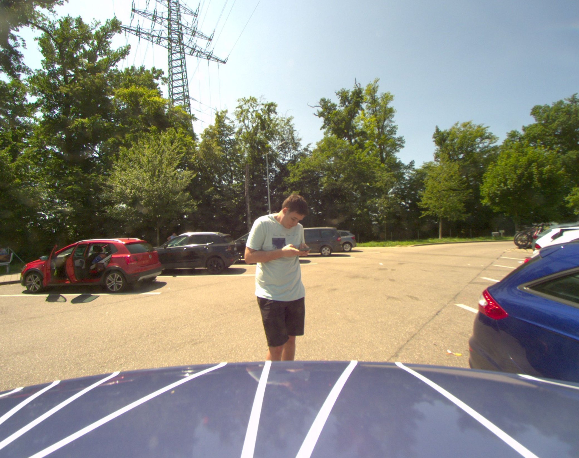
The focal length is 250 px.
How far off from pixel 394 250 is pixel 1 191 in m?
23.2

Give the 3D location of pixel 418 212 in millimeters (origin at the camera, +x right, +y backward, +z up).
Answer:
(17238, -36111, 2201)

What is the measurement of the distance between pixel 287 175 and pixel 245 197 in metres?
7.03

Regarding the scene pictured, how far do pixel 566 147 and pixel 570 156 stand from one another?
302 cm

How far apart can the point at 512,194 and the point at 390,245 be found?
14.7m

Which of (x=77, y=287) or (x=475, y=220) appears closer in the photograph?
(x=77, y=287)

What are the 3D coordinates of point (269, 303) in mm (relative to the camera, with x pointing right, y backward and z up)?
(-176, -2043, -610)

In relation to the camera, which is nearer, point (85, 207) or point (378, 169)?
point (85, 207)

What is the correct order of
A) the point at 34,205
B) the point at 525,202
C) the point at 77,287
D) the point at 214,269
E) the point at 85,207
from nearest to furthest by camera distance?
the point at 77,287
the point at 214,269
the point at 34,205
the point at 85,207
the point at 525,202

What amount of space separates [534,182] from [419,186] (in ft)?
41.7

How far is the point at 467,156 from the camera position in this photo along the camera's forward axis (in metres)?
40.2

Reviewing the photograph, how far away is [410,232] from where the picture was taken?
36902 mm

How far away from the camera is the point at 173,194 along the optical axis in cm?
1728

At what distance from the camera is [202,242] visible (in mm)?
10724

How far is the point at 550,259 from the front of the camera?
4.08m

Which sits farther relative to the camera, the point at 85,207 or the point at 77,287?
the point at 85,207

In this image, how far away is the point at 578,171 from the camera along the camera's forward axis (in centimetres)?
5117

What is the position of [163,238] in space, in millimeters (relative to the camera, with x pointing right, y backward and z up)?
(-11003, -21116, -845)

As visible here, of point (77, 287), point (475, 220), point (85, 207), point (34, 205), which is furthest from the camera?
point (475, 220)

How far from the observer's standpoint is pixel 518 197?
86.8ft

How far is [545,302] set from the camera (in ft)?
5.35

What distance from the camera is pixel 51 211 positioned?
1677 cm

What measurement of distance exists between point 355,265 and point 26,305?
11.4 meters
